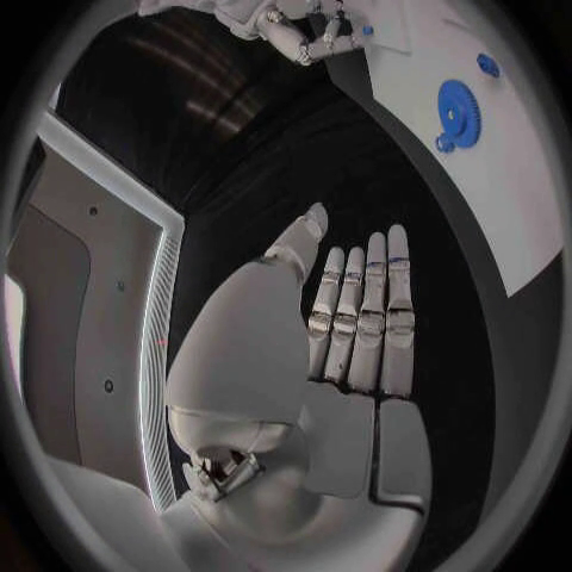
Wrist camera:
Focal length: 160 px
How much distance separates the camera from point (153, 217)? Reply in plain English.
I'd say 125 centimeters.
